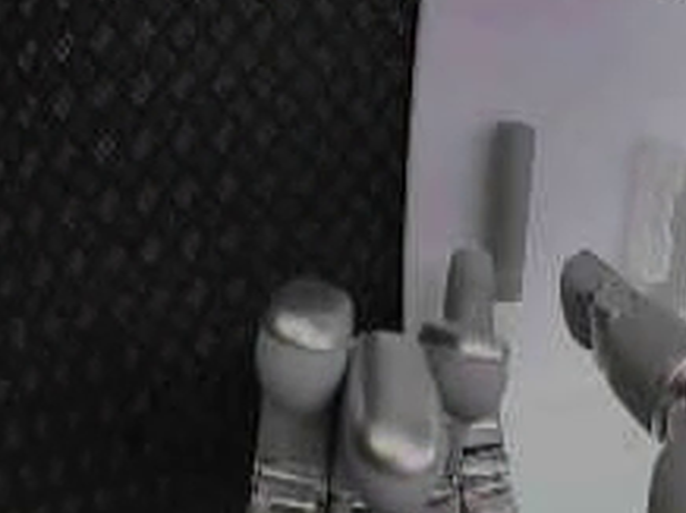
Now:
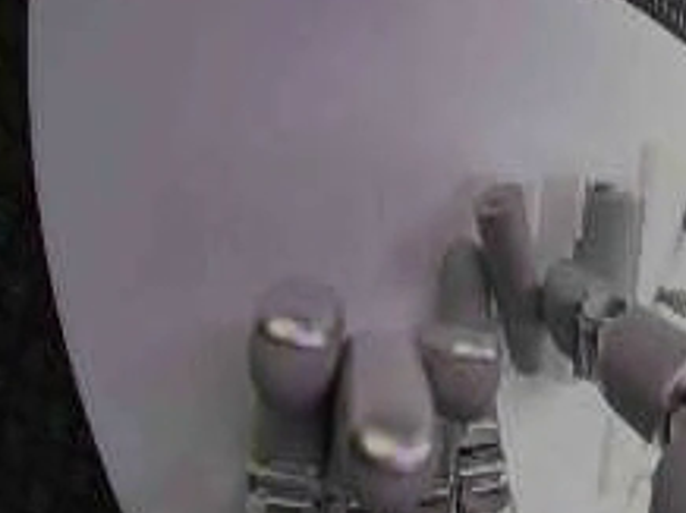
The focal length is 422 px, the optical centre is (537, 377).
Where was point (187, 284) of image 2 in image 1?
[482, 133]
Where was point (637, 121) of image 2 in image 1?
out of view
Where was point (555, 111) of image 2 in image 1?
out of view
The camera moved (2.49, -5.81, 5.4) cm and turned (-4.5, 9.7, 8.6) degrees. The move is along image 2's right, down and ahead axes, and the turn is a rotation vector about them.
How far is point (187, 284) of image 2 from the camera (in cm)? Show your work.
Match in image 1: (482, 133)
Lens distortion: too large to triangulate
Depth ≈ 7.4 cm
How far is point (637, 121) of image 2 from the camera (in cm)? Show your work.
Match in image 1: out of view, so can't triangulate
Depth ≈ 19.3 cm
